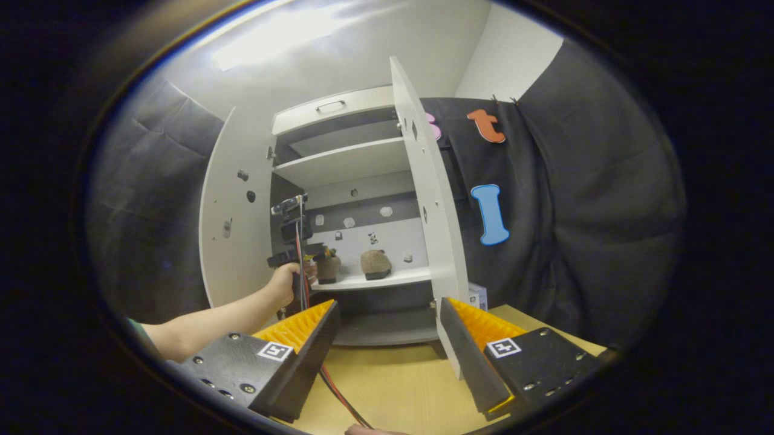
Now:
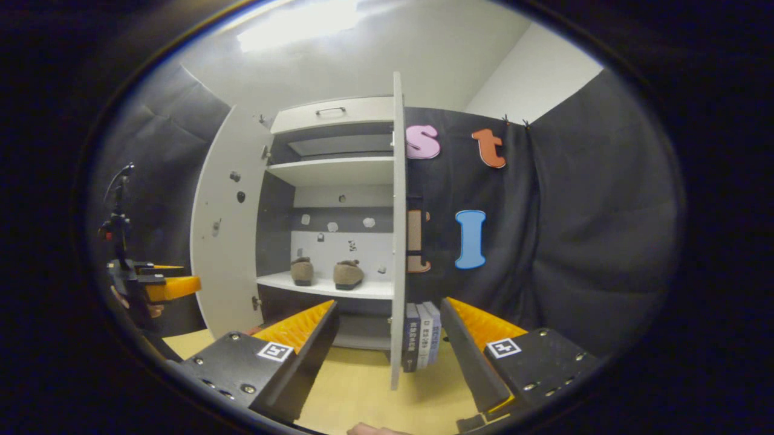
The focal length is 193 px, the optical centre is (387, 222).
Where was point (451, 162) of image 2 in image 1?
[454, 143]
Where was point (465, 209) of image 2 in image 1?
[479, 184]
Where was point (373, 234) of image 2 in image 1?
[393, 223]
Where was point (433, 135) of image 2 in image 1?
[431, 121]
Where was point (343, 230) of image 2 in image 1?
[361, 224]
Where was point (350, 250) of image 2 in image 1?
[371, 243]
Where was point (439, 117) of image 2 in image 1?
[434, 104]
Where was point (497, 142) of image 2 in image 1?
[492, 120]
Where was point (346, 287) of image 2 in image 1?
[378, 275]
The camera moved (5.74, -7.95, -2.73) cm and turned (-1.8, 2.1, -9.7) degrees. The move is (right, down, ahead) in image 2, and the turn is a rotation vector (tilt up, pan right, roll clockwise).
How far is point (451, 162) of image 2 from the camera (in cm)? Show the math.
Same point in image 1: (454, 143)
Lens distortion: too large to triangulate
Depth ≈ 89.0 cm
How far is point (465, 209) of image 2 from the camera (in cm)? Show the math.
Same point in image 1: (479, 184)
Lens distortion: too large to triangulate
Depth ≈ 87.3 cm
